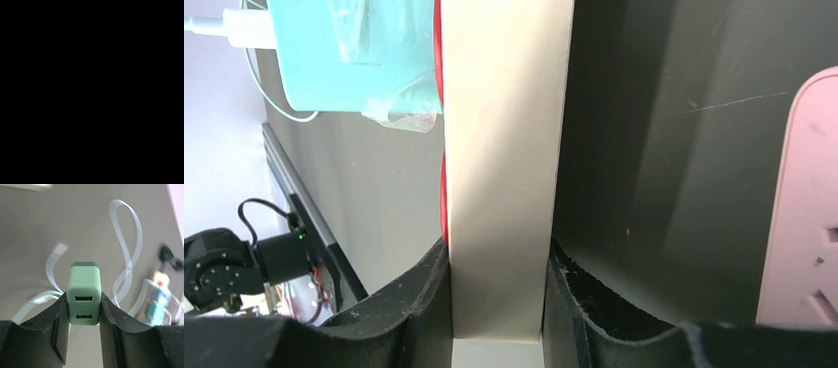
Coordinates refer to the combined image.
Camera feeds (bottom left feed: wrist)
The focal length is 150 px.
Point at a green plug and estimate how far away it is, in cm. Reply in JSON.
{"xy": [84, 289], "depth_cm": 11.0}
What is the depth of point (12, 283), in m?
0.183
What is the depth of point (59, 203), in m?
0.207
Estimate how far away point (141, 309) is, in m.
0.463
